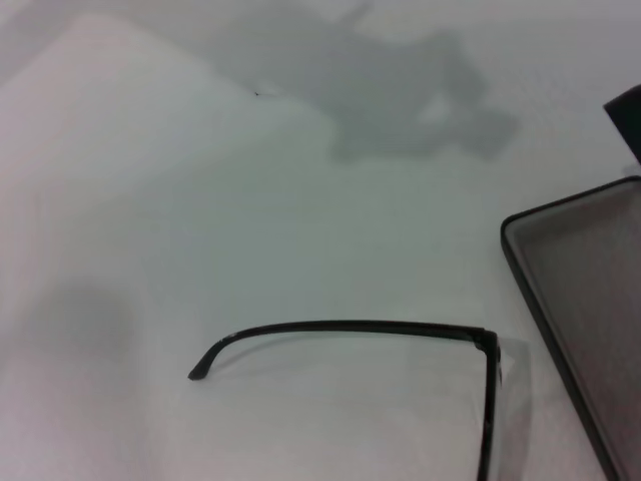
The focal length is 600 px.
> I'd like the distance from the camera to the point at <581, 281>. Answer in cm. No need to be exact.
26 cm
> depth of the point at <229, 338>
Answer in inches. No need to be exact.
12 in
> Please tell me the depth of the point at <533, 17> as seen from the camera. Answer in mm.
348 mm
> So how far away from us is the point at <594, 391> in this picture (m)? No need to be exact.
0.24 m
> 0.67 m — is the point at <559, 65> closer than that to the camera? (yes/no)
Yes
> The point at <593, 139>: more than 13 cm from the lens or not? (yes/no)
Yes
